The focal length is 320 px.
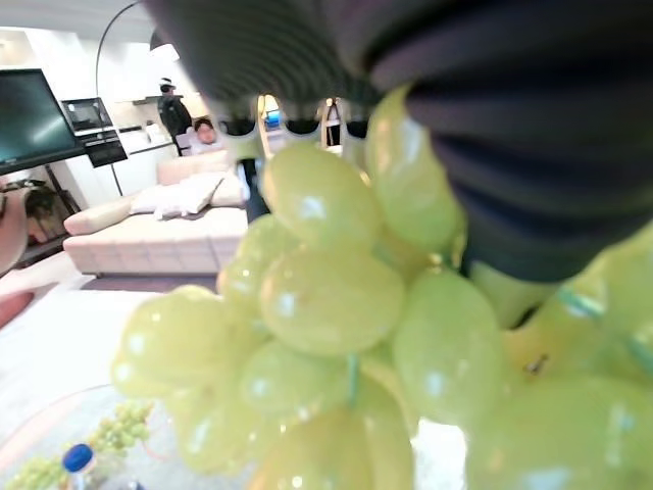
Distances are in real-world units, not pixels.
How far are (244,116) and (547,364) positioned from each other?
4.47 inches

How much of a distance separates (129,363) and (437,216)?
0.081 m

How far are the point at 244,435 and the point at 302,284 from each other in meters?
0.048

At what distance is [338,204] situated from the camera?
74mm

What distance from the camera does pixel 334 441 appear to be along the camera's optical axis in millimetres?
73

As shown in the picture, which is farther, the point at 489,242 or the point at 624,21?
the point at 489,242

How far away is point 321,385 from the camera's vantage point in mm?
81

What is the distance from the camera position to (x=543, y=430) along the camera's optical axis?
0.066 metres

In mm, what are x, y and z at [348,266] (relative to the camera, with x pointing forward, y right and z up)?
(75, 3, -1)

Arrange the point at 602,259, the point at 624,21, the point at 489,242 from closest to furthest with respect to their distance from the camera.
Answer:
the point at 624,21 < the point at 489,242 < the point at 602,259

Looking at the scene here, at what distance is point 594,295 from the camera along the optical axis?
0.085 m

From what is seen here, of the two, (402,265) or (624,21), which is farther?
(402,265)

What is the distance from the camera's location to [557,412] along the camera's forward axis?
6.7cm

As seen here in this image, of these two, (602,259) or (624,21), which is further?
(602,259)

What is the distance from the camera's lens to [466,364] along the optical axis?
0.067 metres

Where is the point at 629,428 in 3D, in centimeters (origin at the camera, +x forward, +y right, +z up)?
(6.3, 5.9, -3.3)

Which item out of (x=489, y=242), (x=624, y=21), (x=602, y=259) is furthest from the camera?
(x=602, y=259)

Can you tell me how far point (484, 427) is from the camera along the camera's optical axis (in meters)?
0.072

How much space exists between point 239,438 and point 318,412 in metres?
0.025

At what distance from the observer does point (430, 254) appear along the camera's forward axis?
0.081 m

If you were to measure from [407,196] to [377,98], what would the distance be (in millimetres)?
33

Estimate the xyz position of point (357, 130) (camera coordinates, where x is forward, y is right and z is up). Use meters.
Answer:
(0.113, 0.008, 0.047)

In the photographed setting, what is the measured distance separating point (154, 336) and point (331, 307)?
4.5 centimetres
